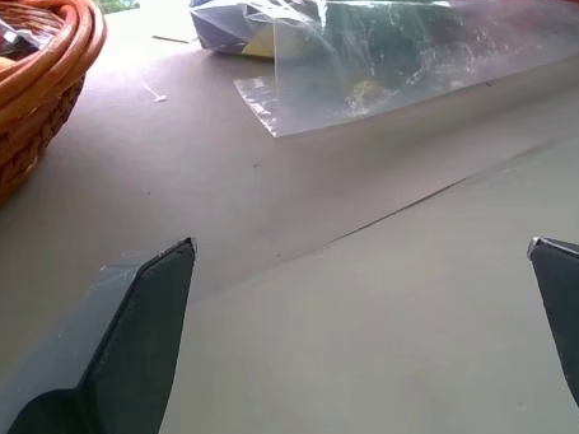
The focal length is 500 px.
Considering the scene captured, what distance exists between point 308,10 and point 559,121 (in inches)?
6.37

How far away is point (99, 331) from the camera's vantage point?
68 mm

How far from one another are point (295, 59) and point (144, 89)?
4.62 inches

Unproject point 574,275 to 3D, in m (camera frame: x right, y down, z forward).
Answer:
(0.051, 0.010, 0.086)

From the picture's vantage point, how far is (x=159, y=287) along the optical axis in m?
0.08

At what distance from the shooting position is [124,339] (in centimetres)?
7.0

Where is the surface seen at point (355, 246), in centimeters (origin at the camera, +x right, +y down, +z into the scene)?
(2.8, 1.3, 21.3)

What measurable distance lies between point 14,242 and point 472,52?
28.2 centimetres

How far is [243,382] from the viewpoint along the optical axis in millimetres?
162

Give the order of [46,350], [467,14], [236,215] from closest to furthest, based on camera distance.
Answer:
[46,350]
[236,215]
[467,14]

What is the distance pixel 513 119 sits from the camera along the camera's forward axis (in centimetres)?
29.6

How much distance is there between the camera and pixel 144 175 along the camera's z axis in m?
0.26

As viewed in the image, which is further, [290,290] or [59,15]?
[59,15]

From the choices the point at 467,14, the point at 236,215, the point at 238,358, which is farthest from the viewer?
the point at 467,14

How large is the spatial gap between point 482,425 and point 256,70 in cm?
27.7

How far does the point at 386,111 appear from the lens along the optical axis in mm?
298

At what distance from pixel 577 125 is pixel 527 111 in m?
0.03

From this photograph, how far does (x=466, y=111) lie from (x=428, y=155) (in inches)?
2.43

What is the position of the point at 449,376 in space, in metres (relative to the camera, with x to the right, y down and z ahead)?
(0.052, 0.052, 0.160)

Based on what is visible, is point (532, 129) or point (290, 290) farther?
point (532, 129)

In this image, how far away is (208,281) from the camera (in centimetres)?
20.0

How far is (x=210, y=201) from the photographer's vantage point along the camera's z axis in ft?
0.79
